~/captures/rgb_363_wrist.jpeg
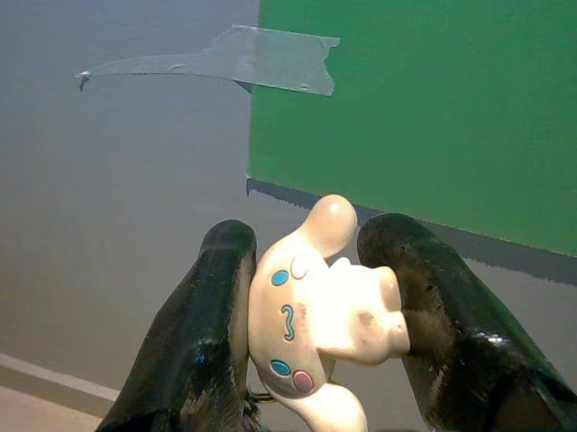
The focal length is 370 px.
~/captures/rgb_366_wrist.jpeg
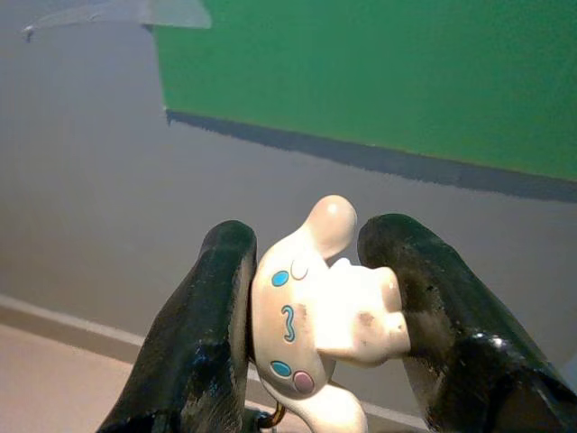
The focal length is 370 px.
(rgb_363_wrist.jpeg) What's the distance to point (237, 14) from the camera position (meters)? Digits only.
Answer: 0.294
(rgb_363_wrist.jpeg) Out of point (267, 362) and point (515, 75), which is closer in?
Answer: point (267, 362)
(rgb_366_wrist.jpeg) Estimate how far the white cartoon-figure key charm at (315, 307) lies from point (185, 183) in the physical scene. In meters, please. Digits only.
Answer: 0.438
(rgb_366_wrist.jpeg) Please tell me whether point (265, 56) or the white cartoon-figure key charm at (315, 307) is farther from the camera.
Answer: point (265, 56)
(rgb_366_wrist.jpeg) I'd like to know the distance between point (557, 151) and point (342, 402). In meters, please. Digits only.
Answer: 0.352
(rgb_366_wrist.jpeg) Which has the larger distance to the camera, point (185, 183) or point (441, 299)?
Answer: point (185, 183)
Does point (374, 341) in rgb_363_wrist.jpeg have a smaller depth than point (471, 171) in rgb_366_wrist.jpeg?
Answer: Yes
